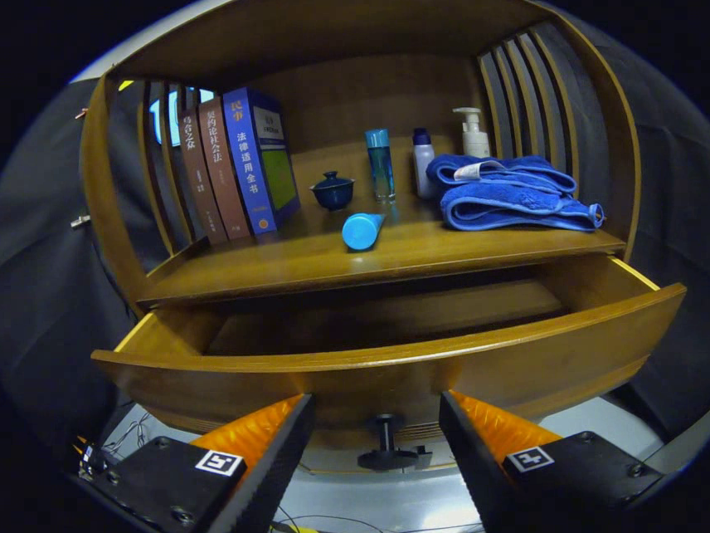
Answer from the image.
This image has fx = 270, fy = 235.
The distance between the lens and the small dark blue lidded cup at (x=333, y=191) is 39.4 cm.
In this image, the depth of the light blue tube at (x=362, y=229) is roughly 23.0 cm.
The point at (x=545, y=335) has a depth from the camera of 10.1 cm.
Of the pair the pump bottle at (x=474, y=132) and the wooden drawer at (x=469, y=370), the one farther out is the pump bottle.
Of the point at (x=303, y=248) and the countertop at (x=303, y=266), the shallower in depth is the countertop at (x=303, y=266).
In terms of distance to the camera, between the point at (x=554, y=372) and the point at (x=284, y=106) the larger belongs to the point at (x=284, y=106).
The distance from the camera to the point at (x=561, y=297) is 26.8 cm.
